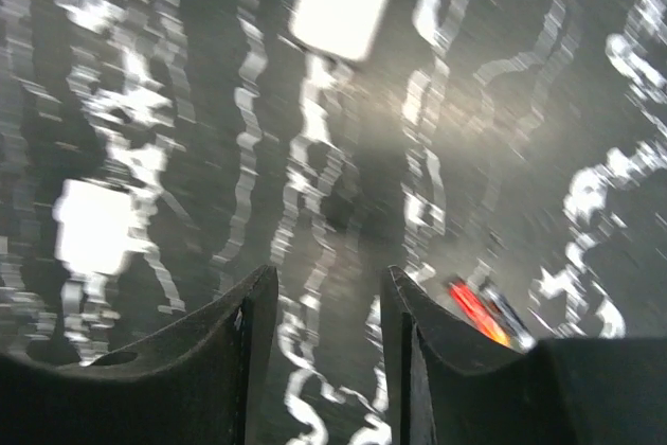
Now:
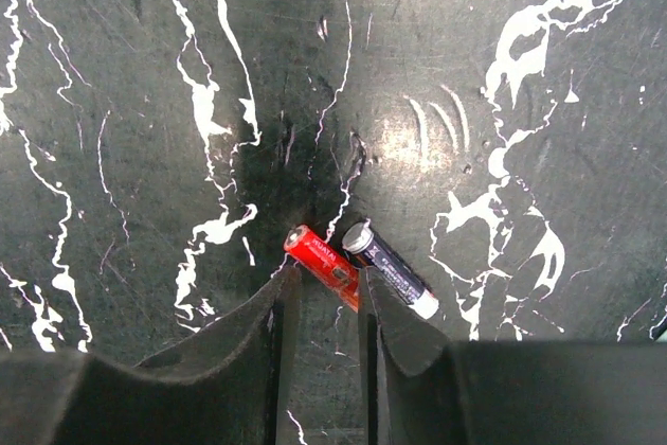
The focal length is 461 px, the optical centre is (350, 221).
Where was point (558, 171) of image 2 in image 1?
[615, 265]
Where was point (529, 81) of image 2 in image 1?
[595, 211]
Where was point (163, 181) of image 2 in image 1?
[386, 246]
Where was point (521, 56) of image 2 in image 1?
[588, 197]
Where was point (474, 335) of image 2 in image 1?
hidden
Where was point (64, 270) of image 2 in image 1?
[316, 292]
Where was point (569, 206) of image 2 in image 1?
[623, 289]
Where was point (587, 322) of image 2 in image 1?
hidden
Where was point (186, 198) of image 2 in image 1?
[396, 257]
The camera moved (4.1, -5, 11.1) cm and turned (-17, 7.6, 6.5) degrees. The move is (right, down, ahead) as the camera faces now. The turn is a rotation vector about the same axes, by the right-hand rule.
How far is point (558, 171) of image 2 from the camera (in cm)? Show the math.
Same point in image 1: (615, 265)
Lens distortion: small
Without the rotation = (615, 265) rotated by (17, -7.6, -6.5) degrees = (540, 102)
Disparity in y = 102 - 171 = -69 px
Pixels from centre = 102 - 221 = -119 px
Depth = (focal length * move down - pixels from centre * move ahead) / disparity = (461 * (-5) - (-119) * 11.1) / (-69) = (-2305 - (-1320.9)) / (-69) = -984.1 / (-69) = 14.3 cm
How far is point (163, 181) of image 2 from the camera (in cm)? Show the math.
Same point in image 1: (386, 246)
Lens distortion: small
Without the rotation = (386, 246) rotated by (17, -7.6, -6.5) degrees = (319, 106)
Disparity in x = 319 - 163 = 156 px
Pixels from centre = 319 - 350 = -31 px
Depth = (focal length * move right - pixels from centre * move ahead) / disparity = (461 * 4.1 - (-31) * 11.1) / 156 = (1890.1 - (-344.1)) / 156 = 2234.2 / 156 = 14.3 cm
